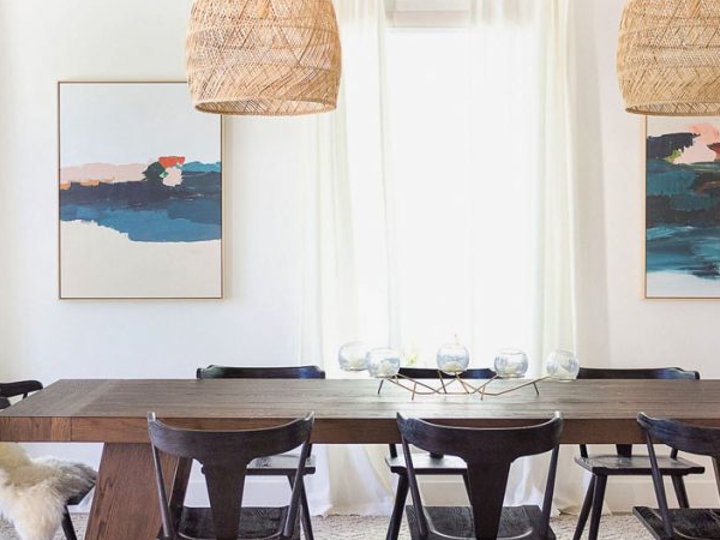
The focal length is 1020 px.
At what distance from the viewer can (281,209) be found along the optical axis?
5185 millimetres

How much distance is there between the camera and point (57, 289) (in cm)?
512

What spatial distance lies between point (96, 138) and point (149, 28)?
0.62 m

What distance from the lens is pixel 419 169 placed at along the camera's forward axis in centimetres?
532

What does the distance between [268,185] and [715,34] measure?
8.07 ft

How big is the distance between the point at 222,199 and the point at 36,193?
0.95 meters

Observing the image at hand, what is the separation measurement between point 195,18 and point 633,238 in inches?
115

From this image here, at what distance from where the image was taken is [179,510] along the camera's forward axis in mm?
3309

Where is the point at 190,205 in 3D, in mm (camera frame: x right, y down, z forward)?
(-860, -325, 5128)

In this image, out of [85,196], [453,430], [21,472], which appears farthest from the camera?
[85,196]

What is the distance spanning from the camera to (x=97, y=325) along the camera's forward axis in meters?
5.16

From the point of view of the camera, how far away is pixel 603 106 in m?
5.27

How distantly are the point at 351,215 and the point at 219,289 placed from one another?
768mm

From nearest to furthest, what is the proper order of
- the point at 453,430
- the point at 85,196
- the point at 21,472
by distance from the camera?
the point at 453,430 → the point at 21,472 → the point at 85,196

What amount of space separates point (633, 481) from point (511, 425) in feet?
7.38

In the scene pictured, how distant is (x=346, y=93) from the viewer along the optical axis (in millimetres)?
5147

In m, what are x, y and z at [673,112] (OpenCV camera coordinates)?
(1.17, -0.59, 3.91)

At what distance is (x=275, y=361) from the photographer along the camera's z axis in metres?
5.20

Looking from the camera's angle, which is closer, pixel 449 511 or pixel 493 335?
pixel 449 511

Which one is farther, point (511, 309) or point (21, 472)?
point (511, 309)

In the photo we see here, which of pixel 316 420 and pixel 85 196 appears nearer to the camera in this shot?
pixel 316 420

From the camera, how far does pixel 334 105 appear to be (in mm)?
3354

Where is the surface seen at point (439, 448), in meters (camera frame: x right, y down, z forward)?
(0.23, 0.51, 2.94)
